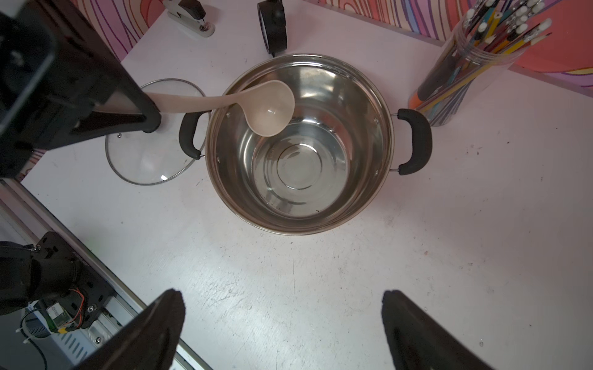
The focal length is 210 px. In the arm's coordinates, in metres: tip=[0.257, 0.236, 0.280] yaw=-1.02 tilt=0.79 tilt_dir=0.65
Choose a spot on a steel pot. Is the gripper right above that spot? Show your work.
Steel pot: at (362, 202)
Going straight down, the gripper lands at: (303, 270)
Error right in the image ≈ 0.080 m
Error up in the image ≈ 0.082 m
Image right, in the arm's axes = (cos(yaw), sin(yaw)) = (cos(-1.02), sin(-1.02)) = (0.523, -0.852)
Image up, in the arm's axes = (-sin(yaw), cos(yaw)) = (0.852, 0.523)
Move = error right * image right + error up * image up = 0.080 * (0.523, -0.852) + 0.082 * (0.852, 0.523) = (0.112, -0.025) m
Goal = tip + move = (0.257, 0.236) + (0.112, -0.025) = (0.369, 0.211) m
Distance to move = sqrt(0.112^2 + (-0.025)^2) = 0.115 m
Lined up (within 0.02 m)? 0.115 >= 0.02, so no
